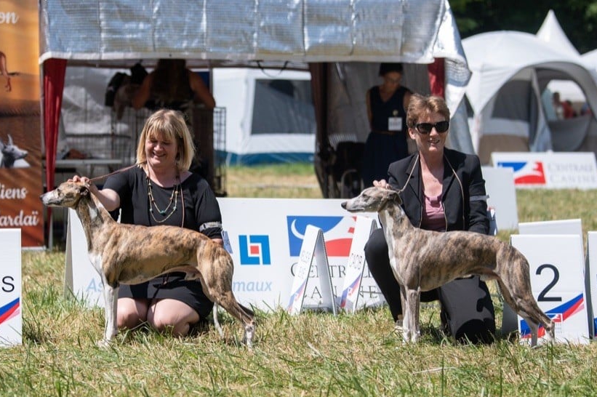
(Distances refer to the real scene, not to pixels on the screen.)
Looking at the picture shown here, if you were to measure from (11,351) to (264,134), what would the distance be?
17.2 m

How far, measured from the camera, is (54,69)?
26.2 feet

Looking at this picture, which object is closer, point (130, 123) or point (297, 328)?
point (297, 328)

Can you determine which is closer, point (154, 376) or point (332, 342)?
point (154, 376)

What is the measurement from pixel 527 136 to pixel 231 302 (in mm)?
17805

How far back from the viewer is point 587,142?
71.2ft

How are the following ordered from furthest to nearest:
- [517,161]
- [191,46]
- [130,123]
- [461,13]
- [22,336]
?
[461,13] → [517,161] → [130,123] → [191,46] → [22,336]

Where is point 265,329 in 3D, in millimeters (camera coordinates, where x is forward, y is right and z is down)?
(5132, -186, 726)

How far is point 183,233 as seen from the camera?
4491 millimetres

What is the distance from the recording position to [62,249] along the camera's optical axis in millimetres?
8338

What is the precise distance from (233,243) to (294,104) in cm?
1574

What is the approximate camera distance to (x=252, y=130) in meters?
21.5

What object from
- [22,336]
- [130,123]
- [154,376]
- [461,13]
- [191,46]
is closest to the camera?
[154,376]

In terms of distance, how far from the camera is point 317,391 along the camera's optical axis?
3.84 meters

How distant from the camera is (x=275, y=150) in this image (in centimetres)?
2156

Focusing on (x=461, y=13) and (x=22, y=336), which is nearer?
(x=22, y=336)

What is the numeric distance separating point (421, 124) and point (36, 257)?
417 centimetres

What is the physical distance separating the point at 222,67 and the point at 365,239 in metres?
7.40

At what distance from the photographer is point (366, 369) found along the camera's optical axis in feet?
13.5

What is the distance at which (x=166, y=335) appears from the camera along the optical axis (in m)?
4.84

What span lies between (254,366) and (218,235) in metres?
0.87

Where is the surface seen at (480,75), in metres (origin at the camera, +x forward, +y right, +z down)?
(19.00, 3.73, -2.53)

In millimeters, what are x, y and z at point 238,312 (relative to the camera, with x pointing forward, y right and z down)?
(4506, -295, 555)
